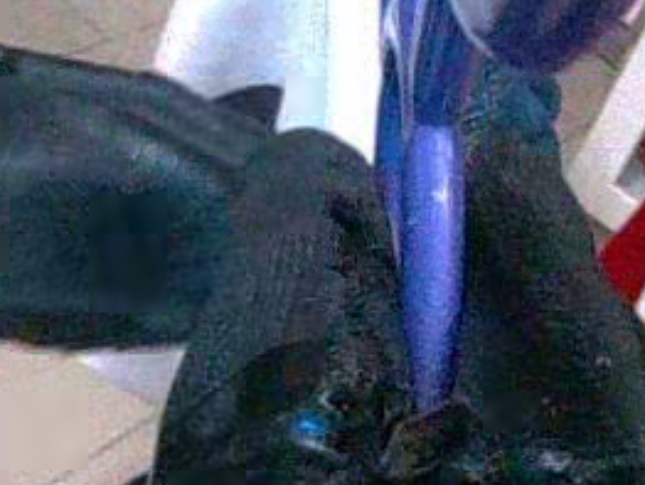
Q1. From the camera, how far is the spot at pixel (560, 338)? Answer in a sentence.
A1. Along the camera's viewing axis, the spot at pixel (560, 338) is 66 millimeters out.

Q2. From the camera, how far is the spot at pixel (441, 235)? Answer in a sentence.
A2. Along the camera's viewing axis, the spot at pixel (441, 235) is 73 millimeters out.

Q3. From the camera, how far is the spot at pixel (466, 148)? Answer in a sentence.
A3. Along the camera's viewing axis, the spot at pixel (466, 148) is 78 millimeters out.

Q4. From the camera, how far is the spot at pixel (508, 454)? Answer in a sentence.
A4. Along the camera's viewing axis, the spot at pixel (508, 454) is 61 millimeters out.

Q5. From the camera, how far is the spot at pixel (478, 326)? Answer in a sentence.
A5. Along the camera's viewing axis, the spot at pixel (478, 326) is 69 millimeters out.

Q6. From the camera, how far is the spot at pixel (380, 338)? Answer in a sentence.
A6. Along the camera's viewing axis, the spot at pixel (380, 338) is 67 millimeters out.

